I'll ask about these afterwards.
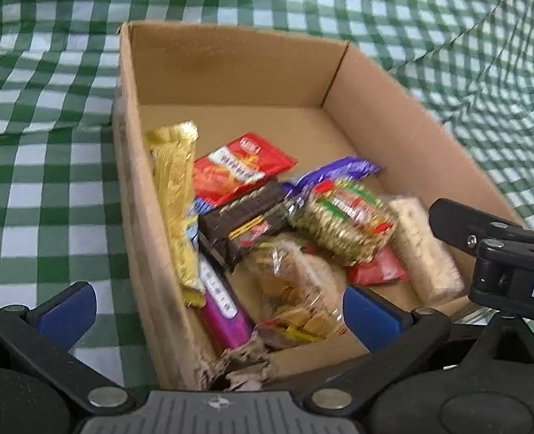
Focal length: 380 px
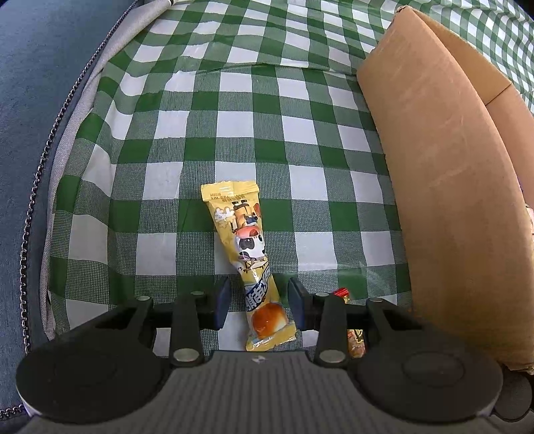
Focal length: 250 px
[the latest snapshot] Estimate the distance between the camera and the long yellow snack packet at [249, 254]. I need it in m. roughly 0.146 m
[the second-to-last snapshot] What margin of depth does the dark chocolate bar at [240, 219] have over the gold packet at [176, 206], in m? roughly 0.065 m
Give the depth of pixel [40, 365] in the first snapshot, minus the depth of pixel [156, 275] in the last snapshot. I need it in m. -0.102 m
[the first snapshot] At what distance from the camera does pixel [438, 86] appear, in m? roughly 0.762 m
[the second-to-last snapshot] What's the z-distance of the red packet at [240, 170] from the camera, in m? roughly 0.361 m
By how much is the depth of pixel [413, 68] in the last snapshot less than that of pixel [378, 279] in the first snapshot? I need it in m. 0.147 m
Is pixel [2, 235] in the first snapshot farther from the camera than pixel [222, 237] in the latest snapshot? yes
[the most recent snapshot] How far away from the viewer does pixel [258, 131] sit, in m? roughly 0.217 m
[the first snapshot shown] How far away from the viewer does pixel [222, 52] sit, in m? roughly 0.390 m
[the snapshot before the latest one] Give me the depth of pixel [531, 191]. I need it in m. roughly 0.618 m
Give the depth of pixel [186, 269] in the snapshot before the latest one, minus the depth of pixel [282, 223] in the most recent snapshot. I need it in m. 0.048 m
